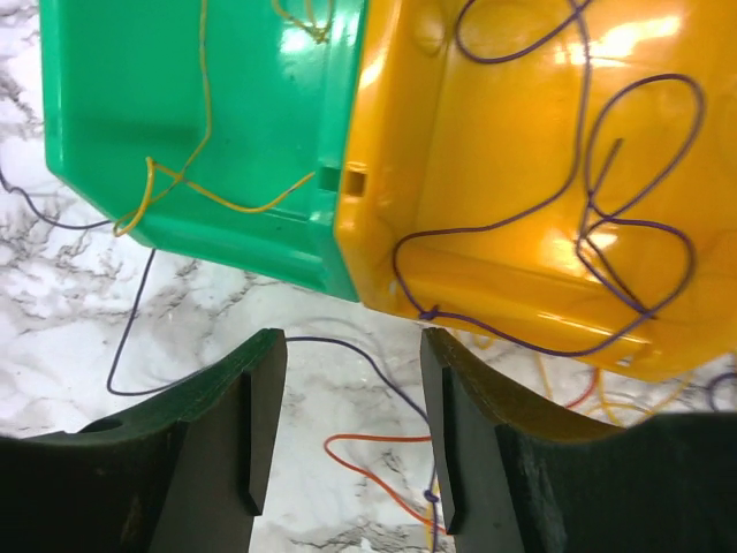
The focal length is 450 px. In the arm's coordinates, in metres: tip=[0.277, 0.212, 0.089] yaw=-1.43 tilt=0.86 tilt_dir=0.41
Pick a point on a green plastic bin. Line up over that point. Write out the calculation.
Green plastic bin: at (123, 100)
Spot straight below the gripper: (385, 321)
Offset right in the picture ≈ -0.106 m
Offset up in the picture ≈ 0.093 m
Picture right, in the arm's axes = (cos(yaw), sin(yaw)) = (cos(-1.43), sin(-1.43)) = (0.140, -0.990)
Picture up, in the arm's axes = (-sin(yaw), cos(yaw)) = (0.990, 0.140)
Move = offset right × picture right + offset up × picture up = -0.106 × (0.140, -0.990) + 0.093 × (0.990, 0.140) = (0.077, 0.118) m
Goal = tip + move = (0.277, 0.212) + (0.077, 0.118) = (0.354, 0.330) m
Length of the move = √(0.077² + 0.118²) = 0.141 m
Lined up before moving (within 0.02 m)? 0.141 ≥ 0.02, so no
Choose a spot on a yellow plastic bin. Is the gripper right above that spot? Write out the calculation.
Yellow plastic bin: at (462, 143)
Spot straight below the gripper: (385, 321)
Offset right in the picture ≈ 0.029 m
Offset up in the picture ≈ 0.077 m
Picture right, in the arm's axes = (cos(yaw), sin(yaw)) = (cos(-1.43), sin(-1.43)) = (0.140, -0.990)
Picture up, in the arm's axes = (-sin(yaw), cos(yaw)) = (0.990, 0.140)
Move = offset right × picture right + offset up × picture up = 0.029 × (0.140, -0.990) + 0.077 × (0.990, 0.140) = (0.080, -0.018) m
Goal = tip + move = (0.277, 0.212) + (0.080, -0.018) = (0.357, 0.194) m
Length of the move = √(0.080² + (-0.018)²) = 0.082 m
Lined up (within 0.02 m)? 0.082 ≥ 0.02, so no
